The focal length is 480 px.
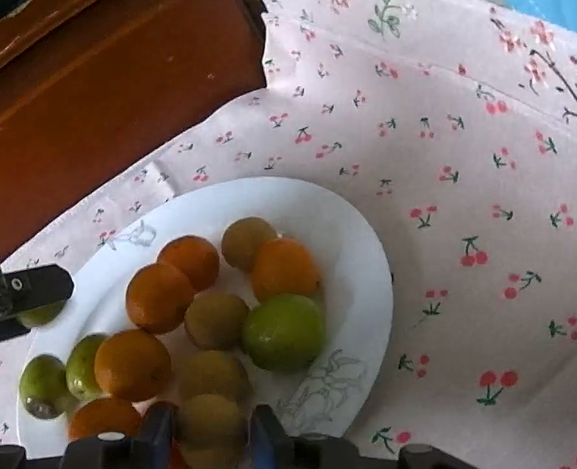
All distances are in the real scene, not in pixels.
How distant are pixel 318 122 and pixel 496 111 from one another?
14.6cm

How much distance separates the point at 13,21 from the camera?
0.883 feet

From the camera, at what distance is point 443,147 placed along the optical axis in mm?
253

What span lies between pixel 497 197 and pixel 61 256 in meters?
0.298

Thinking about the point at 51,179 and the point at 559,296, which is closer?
the point at 559,296

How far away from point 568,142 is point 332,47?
17.4 cm

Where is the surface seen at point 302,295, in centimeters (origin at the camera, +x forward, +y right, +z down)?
(18.8, 0.5, 2.4)

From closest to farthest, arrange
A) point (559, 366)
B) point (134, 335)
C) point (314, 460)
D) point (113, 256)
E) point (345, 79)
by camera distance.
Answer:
1. point (314, 460)
2. point (559, 366)
3. point (134, 335)
4. point (113, 256)
5. point (345, 79)

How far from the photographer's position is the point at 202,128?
37.6cm

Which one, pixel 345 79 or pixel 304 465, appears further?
pixel 345 79

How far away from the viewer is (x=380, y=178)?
0.266 meters

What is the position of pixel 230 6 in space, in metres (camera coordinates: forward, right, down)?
(0.353, -0.039, -0.184)

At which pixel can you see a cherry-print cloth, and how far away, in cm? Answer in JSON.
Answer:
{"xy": [535, 256], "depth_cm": 18.9}

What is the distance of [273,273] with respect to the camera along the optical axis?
201 mm

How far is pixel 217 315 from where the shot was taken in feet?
0.659

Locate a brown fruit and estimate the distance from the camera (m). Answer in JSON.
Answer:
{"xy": [210, 422], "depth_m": 0.127}

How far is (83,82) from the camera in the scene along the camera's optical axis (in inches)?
12.94

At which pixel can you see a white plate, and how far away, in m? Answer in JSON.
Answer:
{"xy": [365, 249], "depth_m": 0.211}

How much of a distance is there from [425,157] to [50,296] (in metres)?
0.204

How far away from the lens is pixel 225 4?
35.1 cm
